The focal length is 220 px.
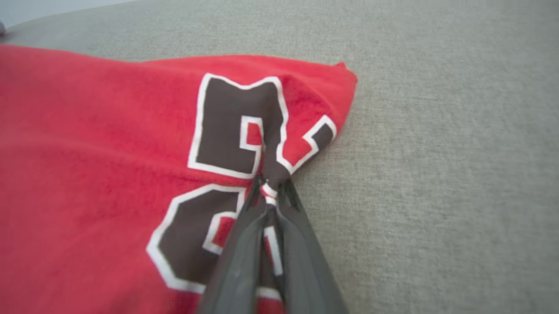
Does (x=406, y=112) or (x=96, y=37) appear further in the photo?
(x=96, y=37)

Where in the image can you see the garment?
(109,152)

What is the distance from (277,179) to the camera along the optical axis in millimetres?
84

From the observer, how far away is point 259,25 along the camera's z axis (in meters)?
0.178

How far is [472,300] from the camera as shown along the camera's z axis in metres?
0.070

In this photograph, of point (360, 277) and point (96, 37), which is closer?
point (360, 277)

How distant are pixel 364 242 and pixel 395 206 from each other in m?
0.020

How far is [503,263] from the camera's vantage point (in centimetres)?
7.4

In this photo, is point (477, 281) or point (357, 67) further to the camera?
point (357, 67)

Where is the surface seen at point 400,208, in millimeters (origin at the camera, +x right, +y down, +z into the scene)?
(50, 22, 87)

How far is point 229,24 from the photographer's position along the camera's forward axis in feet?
0.608

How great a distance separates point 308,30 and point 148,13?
0.598 ft

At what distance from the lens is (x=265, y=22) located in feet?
0.593

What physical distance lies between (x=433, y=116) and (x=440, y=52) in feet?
0.205

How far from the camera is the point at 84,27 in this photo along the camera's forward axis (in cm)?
22.7

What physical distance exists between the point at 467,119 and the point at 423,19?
0.110 metres

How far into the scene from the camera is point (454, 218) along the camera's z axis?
0.083 metres

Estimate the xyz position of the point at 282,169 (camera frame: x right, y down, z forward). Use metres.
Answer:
(0.002, 0.006, 0.084)
